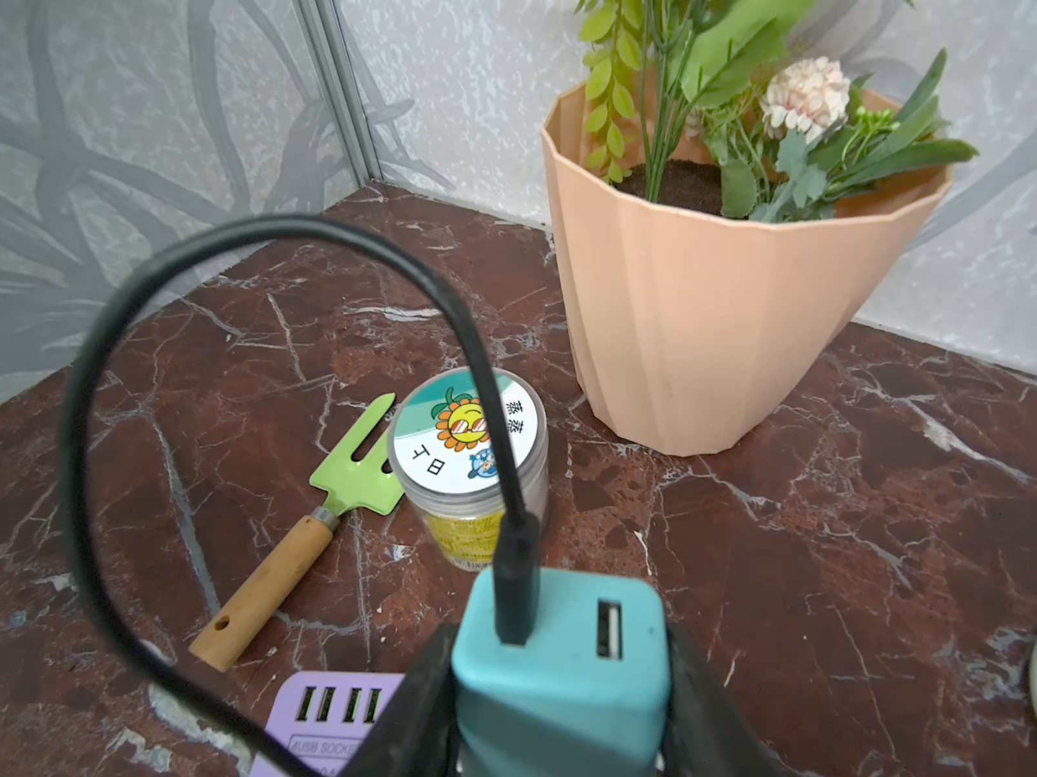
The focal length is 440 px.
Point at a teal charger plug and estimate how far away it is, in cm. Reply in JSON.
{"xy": [562, 702], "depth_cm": 7.4}
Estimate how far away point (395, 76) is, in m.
0.532
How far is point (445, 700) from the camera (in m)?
0.079
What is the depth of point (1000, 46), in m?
0.293
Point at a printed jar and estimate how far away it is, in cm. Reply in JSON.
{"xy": [441, 457], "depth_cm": 21.9}
